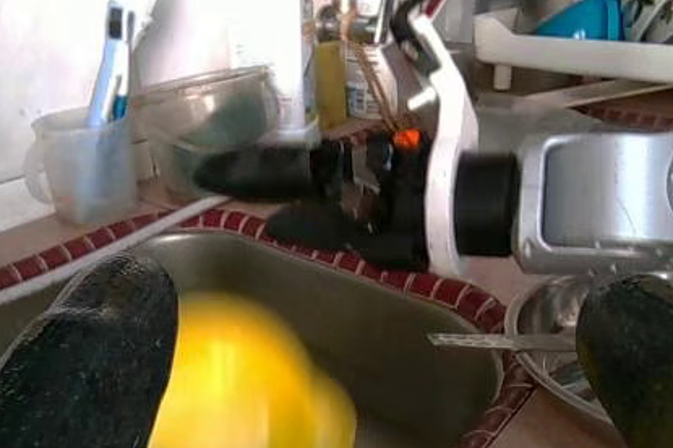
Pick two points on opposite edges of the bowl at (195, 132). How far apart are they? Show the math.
Real size: about 11.7 cm
Edge pixels: (151, 153), (274, 97)
Apparent size = sqrt((274 - 151)^2 + (153 - 97)^2) = 135 px
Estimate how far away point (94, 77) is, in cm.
54.6
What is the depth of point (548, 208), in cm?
25.5
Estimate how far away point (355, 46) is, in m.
0.726
